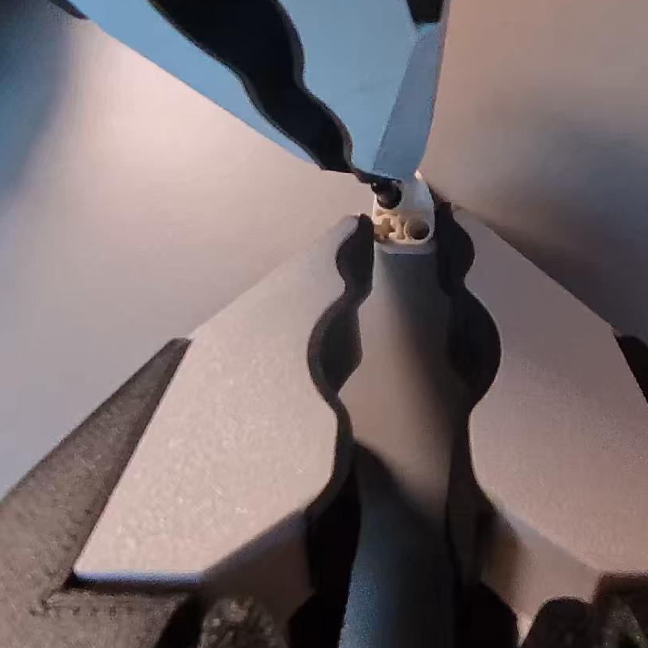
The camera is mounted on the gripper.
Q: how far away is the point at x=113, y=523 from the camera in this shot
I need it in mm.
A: 74 millimetres.
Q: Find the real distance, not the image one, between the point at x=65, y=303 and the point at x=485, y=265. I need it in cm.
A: 12.4 centimetres.
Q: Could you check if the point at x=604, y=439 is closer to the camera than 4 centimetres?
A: No.
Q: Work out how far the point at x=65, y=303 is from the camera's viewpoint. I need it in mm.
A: 185 millimetres.
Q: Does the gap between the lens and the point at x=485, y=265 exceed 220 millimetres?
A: No.
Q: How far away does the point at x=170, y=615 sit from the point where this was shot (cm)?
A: 6.5 centimetres.
